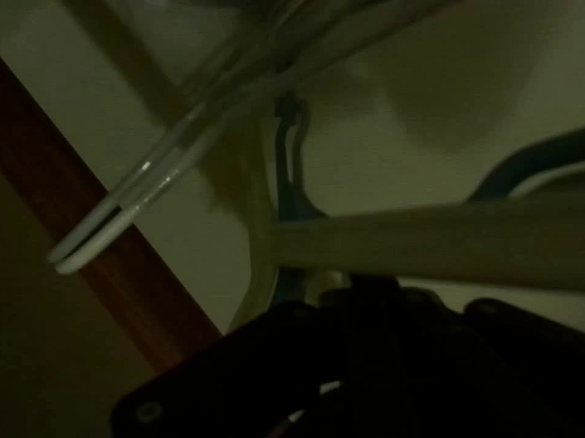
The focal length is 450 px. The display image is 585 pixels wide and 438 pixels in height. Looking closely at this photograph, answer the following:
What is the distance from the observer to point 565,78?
387 millimetres

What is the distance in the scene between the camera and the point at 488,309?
0.12 m

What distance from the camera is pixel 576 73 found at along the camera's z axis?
386mm

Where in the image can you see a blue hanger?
(289, 203)

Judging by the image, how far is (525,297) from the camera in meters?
0.40

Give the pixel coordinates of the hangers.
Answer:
(468, 244)

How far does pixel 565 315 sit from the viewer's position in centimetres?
40.4

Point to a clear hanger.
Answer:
(145, 198)

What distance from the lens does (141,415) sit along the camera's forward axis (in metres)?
0.08

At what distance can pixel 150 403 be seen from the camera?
86 millimetres

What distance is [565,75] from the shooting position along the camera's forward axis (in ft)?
1.27

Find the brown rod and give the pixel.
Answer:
(12, 128)
